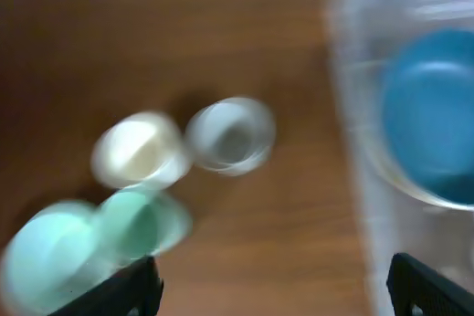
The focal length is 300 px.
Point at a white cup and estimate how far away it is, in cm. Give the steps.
Location: (142, 156)
Edges: (96, 178), (180, 135)
Apparent span = √((180 − 96)² + (178 − 135)²) = 94 px
True span ≈ 12.9 cm
Distance from the camera = focal length × true span ÷ apparent span = 300 × 12.9 ÷ 94 = 41.2 cm
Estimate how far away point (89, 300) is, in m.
0.065
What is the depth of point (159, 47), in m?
0.450
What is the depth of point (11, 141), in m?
0.425
